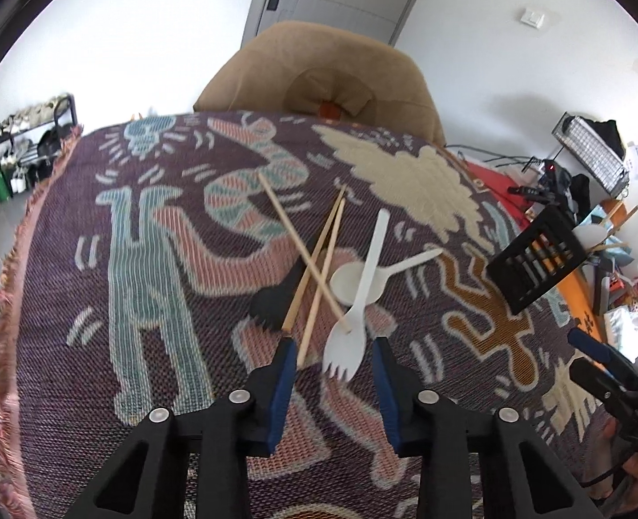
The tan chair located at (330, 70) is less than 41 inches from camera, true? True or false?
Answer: True
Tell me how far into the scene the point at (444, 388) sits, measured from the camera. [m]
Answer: About 0.184 metres
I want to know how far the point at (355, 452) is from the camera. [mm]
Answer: About 141 millimetres
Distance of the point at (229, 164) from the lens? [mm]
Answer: About 280 millimetres
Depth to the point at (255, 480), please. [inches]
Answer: About 4.6 inches
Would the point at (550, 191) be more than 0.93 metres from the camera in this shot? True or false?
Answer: False
